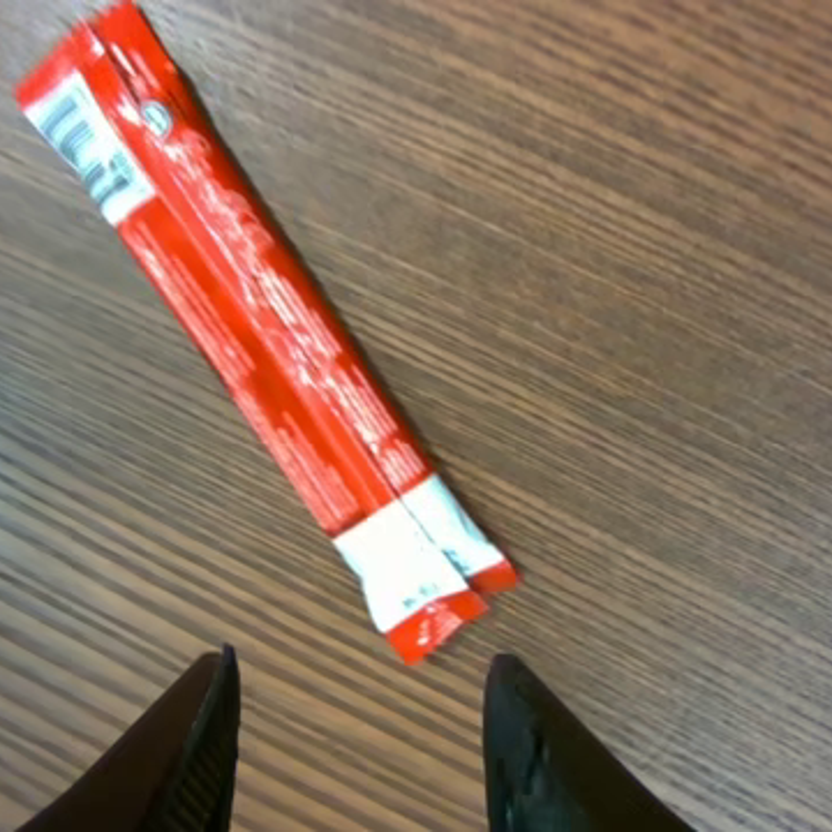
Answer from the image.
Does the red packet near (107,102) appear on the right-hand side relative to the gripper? no
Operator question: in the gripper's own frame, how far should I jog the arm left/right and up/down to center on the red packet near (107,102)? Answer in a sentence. Go 55 mm left and 65 mm up.
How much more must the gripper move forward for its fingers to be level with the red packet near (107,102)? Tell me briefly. 102 mm more.
